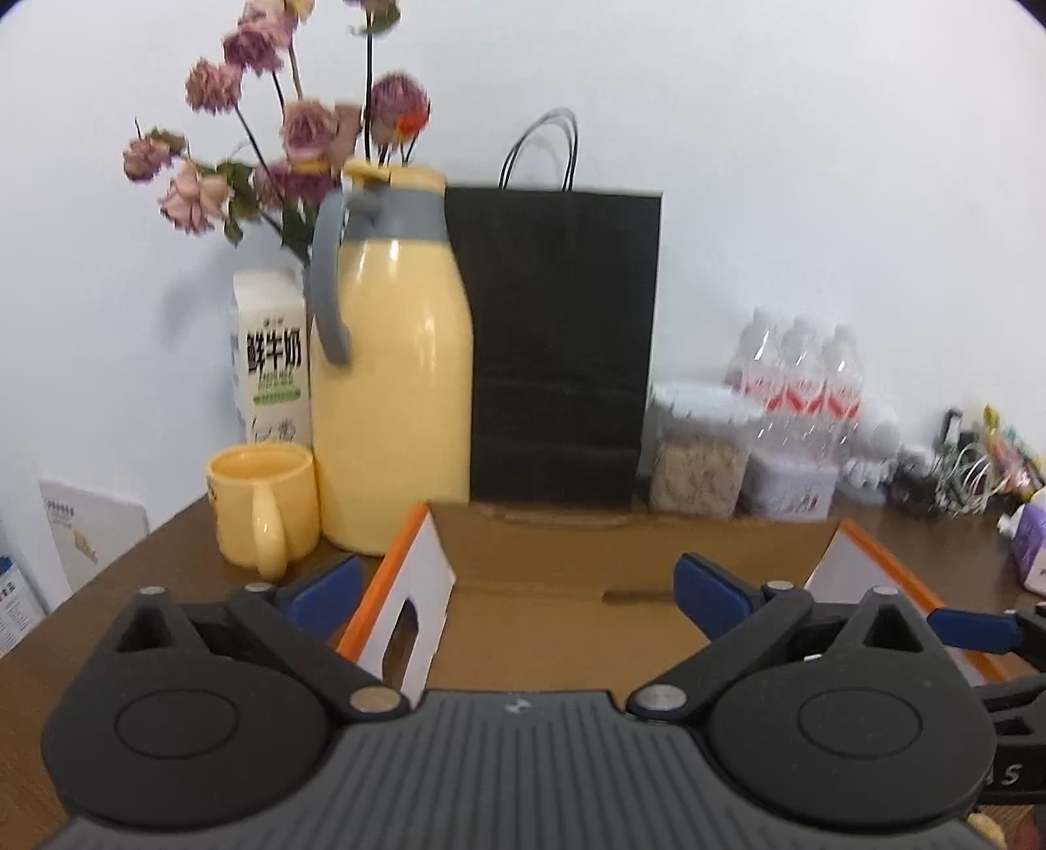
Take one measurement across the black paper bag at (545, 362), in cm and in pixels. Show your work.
True span: about 32.0 cm
Edge pixels: (540, 500), (553, 192)
Span in the image = sqrt((553 - 540)^2 + (500 - 192)^2) = 308 px
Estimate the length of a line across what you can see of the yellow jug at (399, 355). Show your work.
True span: about 13.0 cm
Edge pixels: (310, 358), (472, 354)
Span in the image = sqrt((472 - 310)^2 + (358 - 354)^2) = 162 px
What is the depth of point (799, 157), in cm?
48.9
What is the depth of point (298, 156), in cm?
33.9
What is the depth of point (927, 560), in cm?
38.5
